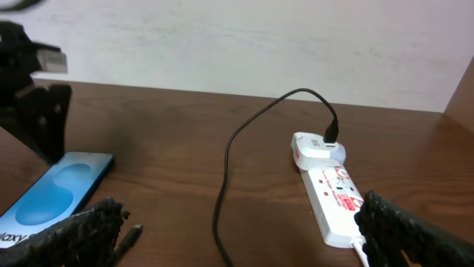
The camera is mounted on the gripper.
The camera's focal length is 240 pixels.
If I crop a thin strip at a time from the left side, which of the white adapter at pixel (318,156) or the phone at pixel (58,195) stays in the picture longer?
the white adapter
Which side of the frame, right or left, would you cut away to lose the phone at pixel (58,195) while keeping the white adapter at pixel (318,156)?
left
